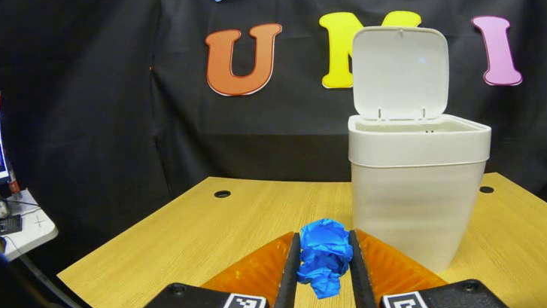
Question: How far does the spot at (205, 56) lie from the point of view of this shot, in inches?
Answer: Maybe 31 in.

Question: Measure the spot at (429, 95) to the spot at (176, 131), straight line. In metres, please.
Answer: Around 0.85 m.

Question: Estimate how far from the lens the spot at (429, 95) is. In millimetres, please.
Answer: Close to 356 mm.

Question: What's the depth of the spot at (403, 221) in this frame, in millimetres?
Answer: 255 mm or so.

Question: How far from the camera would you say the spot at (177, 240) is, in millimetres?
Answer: Maybe 472 mm.

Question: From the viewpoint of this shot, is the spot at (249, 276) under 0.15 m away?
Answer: Yes.

